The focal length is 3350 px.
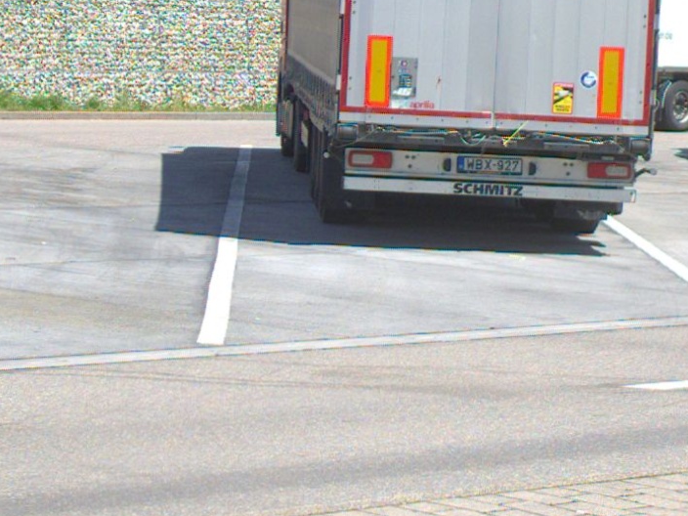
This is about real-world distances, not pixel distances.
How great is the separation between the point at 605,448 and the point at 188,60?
41098 millimetres

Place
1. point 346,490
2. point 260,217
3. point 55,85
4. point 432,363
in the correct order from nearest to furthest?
1. point 346,490
2. point 432,363
3. point 260,217
4. point 55,85

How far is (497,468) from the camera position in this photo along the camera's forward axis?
42.2ft

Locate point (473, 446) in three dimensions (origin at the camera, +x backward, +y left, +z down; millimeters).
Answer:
(-13748, -531, 763)

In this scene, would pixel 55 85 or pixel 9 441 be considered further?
pixel 55 85

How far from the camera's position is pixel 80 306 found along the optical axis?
21116 millimetres

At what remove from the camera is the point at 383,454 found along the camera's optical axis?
13.4 metres

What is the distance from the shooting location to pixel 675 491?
36.5ft

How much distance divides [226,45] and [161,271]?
31639 mm

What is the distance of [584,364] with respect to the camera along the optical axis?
17.9 meters

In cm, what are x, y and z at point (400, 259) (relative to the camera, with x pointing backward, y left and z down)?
(-2589, -44, 1)

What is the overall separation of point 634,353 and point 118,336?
9.72 ft

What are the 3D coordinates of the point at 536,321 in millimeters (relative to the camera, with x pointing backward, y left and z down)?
(-21251, -1217, 397)

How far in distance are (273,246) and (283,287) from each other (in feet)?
11.7

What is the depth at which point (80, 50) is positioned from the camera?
5278 centimetres

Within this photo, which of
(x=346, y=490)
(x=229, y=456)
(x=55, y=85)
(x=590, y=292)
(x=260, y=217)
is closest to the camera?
(x=346, y=490)

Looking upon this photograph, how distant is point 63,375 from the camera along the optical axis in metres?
17.1

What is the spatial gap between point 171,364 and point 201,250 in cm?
767

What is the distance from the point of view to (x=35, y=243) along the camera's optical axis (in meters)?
25.5

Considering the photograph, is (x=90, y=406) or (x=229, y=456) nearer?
(x=229, y=456)

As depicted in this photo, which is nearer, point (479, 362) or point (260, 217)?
point (479, 362)

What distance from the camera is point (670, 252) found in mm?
27333

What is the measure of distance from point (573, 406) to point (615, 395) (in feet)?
1.89
